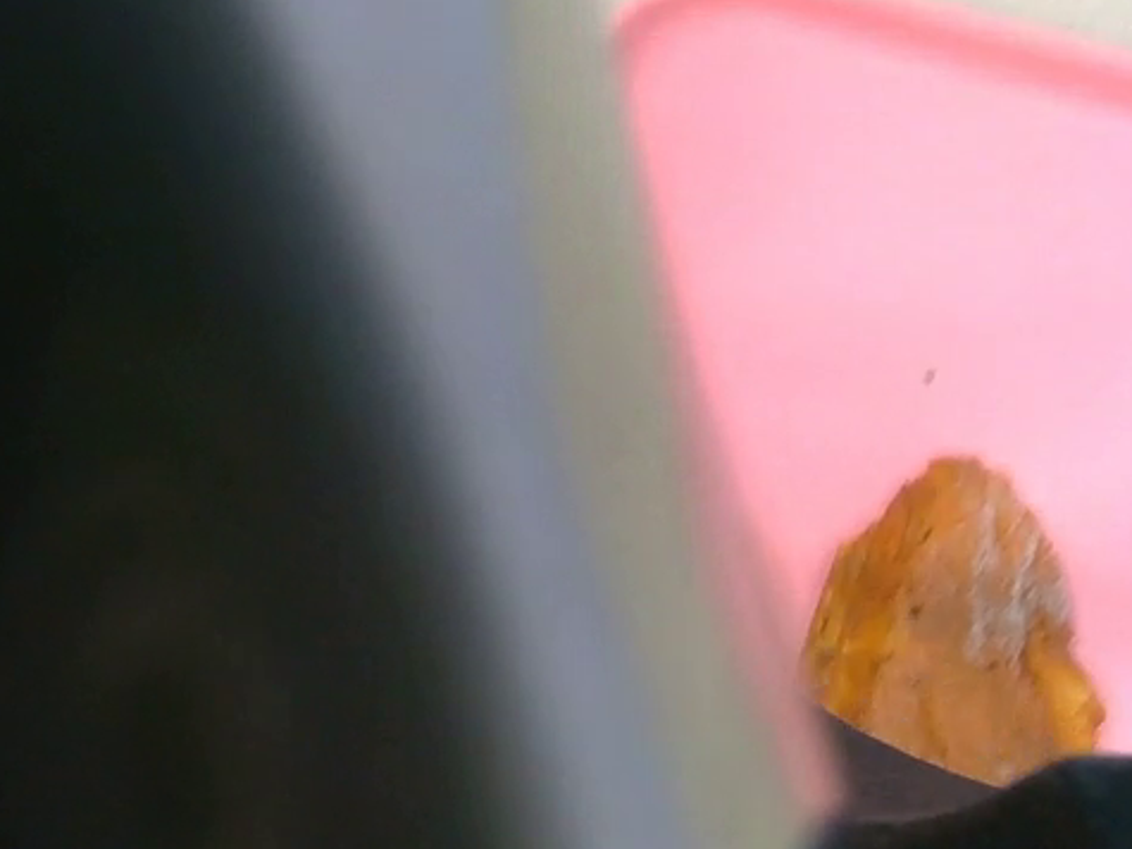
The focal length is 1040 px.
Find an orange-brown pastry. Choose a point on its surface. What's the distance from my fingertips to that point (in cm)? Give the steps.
Where the fingertips would meet: pixel (470, 578), depth ≈ 15.0 cm
Orange-brown pastry: pixel (954, 623), depth ≈ 21.4 cm
Forward = object depth − fingertip depth = 21.4 − 15.0 = 6.4 cm
Right of the fingertips ≈ 10.0 cm
Down from the fingertips ≈ 1.6 cm
Straight-line distance = √(forward² + right² + down²) = √(6.4² + 10.0² + 1.6²) = 12.0 cm
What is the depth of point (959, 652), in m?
0.213
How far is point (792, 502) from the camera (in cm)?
23.2
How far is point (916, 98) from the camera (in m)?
0.228
